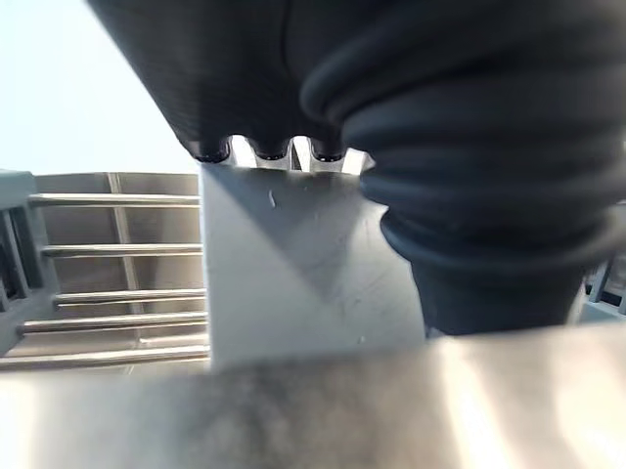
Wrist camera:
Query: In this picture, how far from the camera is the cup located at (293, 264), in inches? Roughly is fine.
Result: around 3 in
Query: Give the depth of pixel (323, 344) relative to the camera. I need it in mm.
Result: around 77 mm
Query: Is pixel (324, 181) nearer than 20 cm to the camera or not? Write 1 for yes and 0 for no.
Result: 1
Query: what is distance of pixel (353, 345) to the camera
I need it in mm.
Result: around 79 mm
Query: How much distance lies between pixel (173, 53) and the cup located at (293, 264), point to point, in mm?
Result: around 57 mm
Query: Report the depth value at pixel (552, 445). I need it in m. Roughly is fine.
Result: around 0.06 m
